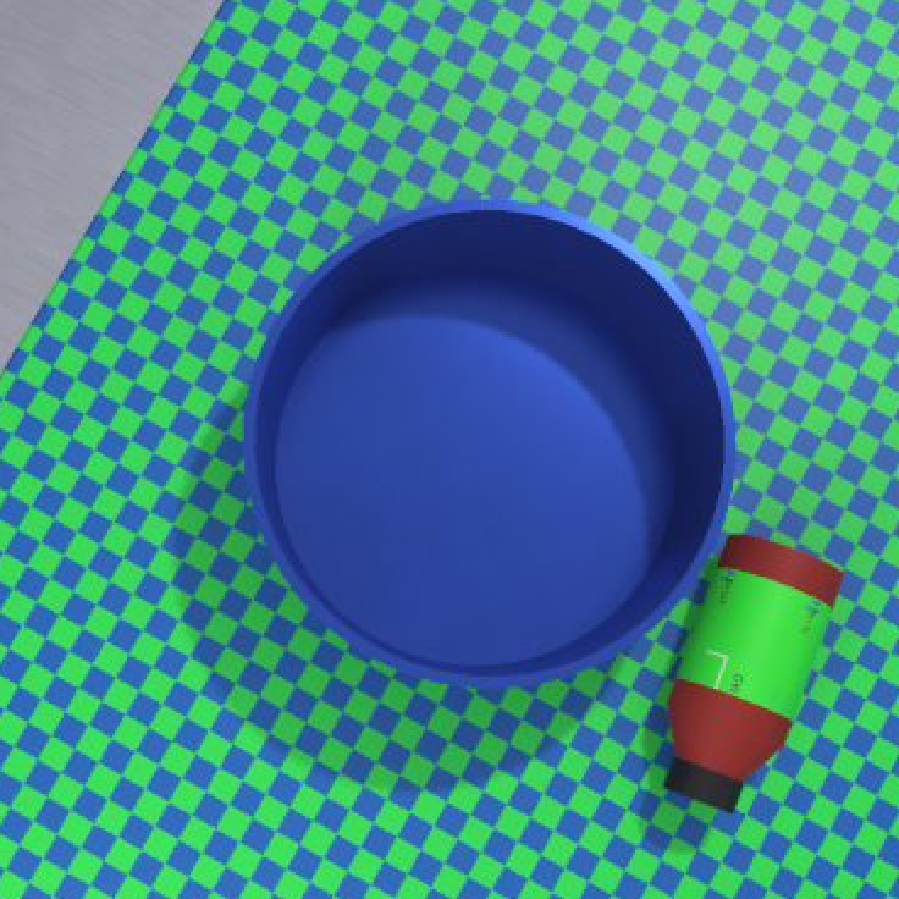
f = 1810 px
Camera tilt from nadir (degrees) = 8
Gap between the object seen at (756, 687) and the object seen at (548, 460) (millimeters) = 16
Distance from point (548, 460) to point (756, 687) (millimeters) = 128
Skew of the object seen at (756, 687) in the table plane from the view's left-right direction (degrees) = 69
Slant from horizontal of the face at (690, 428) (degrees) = 85
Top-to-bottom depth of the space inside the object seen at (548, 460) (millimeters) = 73
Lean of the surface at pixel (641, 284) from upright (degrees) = 3
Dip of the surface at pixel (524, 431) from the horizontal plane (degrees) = 0
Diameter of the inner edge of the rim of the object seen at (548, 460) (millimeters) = 178
